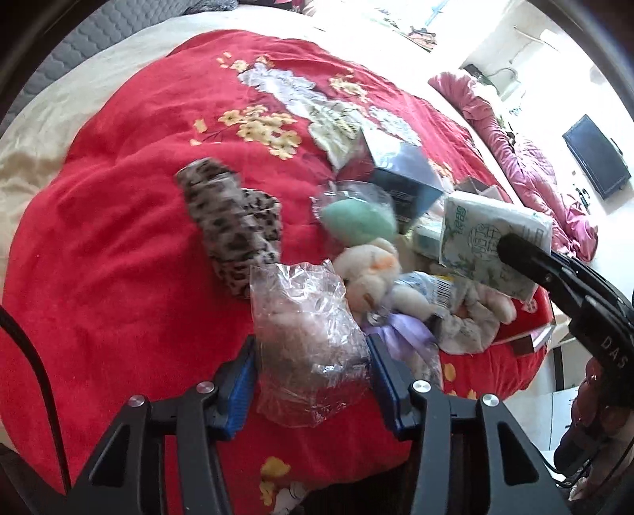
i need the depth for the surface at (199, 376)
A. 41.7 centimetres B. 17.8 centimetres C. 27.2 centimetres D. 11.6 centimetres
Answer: D
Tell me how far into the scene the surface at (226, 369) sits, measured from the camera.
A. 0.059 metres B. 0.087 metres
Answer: B
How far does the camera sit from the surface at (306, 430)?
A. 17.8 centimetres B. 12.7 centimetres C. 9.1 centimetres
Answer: B
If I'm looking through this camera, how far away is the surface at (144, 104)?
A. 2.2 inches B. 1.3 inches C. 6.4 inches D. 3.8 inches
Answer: C
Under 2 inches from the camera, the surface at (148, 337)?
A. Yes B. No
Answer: B
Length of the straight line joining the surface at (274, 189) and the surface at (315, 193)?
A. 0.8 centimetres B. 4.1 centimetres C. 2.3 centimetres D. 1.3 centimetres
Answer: B
